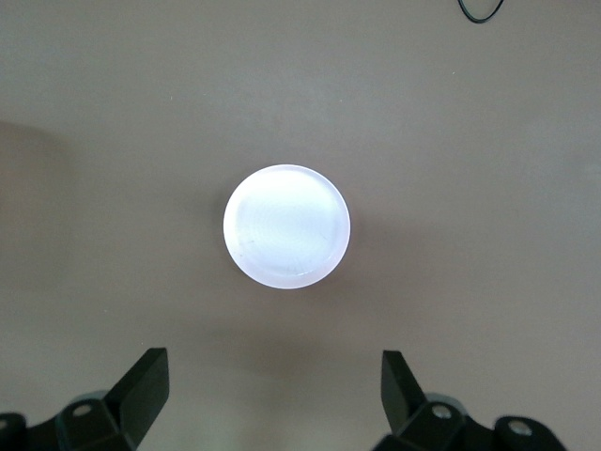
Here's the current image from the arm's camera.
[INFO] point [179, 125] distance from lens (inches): 20.6
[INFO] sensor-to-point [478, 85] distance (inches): 19.9
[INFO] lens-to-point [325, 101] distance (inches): 20.2
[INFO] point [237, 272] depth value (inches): 22.3
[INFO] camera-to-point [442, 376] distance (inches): 23.4
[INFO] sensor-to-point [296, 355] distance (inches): 23.3
